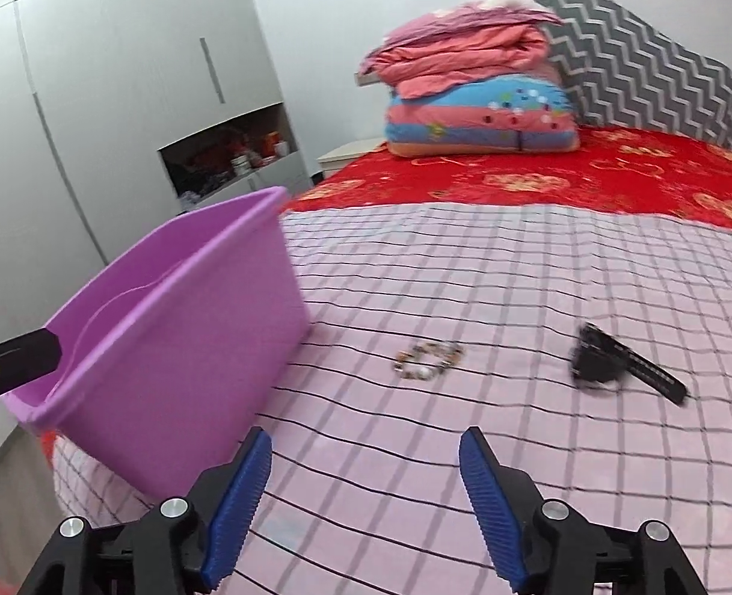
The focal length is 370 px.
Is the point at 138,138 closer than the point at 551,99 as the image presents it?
No

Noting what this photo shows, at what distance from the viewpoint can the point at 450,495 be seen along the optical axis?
0.842 feet

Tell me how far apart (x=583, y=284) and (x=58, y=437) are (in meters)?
0.869

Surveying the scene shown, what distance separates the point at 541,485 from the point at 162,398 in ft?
1.029

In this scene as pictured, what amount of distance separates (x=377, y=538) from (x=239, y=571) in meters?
0.124

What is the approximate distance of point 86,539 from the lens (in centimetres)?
4.9

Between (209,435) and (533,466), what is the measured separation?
29.2 cm

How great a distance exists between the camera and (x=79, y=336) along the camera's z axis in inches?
14.36

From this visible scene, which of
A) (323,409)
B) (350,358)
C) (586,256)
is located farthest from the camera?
(586,256)

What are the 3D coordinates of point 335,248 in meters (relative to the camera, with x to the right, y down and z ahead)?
(-0.057, -0.092, 0.694)

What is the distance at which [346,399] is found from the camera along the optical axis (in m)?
0.373

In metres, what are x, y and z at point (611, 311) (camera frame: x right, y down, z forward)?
(0.303, 0.007, 0.385)

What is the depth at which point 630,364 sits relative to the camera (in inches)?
11.88

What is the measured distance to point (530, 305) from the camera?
1.417 feet

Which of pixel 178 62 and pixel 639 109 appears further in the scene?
pixel 178 62

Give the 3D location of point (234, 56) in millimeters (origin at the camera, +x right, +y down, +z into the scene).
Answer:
(-795, -1534, 1847)

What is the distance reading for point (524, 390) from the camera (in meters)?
0.330

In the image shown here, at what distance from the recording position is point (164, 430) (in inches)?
10.18

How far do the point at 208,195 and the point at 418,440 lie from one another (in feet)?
6.702

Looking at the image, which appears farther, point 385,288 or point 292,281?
point 385,288

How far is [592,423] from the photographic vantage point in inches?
10.84

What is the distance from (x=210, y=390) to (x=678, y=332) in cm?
52.2

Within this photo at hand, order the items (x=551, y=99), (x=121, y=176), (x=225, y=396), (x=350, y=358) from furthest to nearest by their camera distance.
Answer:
1. (x=121, y=176)
2. (x=551, y=99)
3. (x=350, y=358)
4. (x=225, y=396)
